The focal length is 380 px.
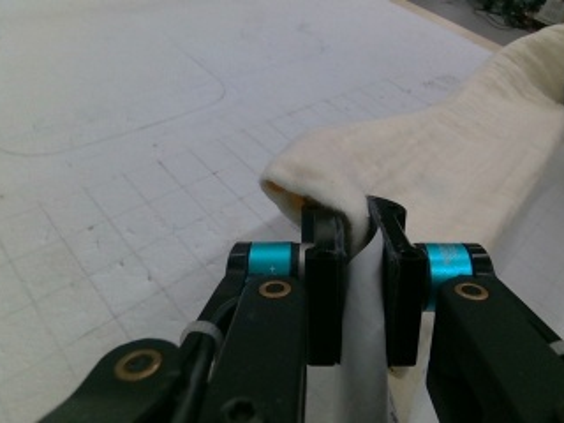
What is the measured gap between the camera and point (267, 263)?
0.085m

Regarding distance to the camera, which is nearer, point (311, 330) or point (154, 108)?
point (311, 330)

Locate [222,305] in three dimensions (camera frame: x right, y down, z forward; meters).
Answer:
(-0.011, 0.018, 0.075)

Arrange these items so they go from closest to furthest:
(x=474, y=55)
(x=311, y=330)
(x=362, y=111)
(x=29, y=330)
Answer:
(x=311, y=330) < (x=29, y=330) < (x=362, y=111) < (x=474, y=55)

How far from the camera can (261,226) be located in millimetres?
193

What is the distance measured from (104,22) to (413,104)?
26.2 cm

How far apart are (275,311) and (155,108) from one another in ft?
0.708

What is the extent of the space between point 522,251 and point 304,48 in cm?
25.0

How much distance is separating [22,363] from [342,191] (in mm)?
124

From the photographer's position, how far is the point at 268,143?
0.240 metres

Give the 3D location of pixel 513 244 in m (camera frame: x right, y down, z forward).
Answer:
(0.134, 0.019, 0.210)

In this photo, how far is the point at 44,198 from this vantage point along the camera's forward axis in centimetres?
18.7

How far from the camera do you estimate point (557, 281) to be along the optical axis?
196 mm

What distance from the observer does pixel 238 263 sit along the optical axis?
8.5 cm

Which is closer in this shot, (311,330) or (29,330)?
(311,330)

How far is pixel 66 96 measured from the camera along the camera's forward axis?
0.801 feet

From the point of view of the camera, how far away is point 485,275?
0.235 feet

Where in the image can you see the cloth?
[466, 150]
